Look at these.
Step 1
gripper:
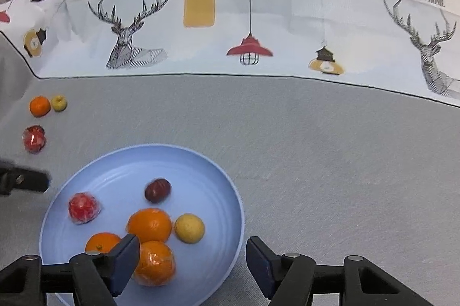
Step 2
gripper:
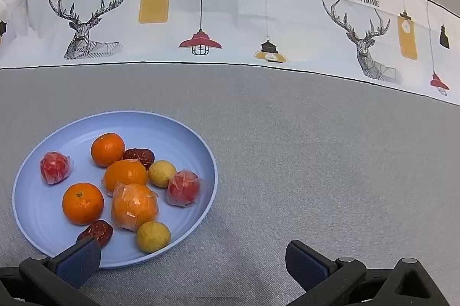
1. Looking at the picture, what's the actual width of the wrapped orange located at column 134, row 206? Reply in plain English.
Probably around 0.038 m.
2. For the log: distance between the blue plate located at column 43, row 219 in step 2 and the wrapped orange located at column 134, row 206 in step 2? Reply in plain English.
Estimated: 0.100 m.
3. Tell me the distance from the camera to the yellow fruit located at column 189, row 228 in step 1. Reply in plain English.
That's 0.248 m.
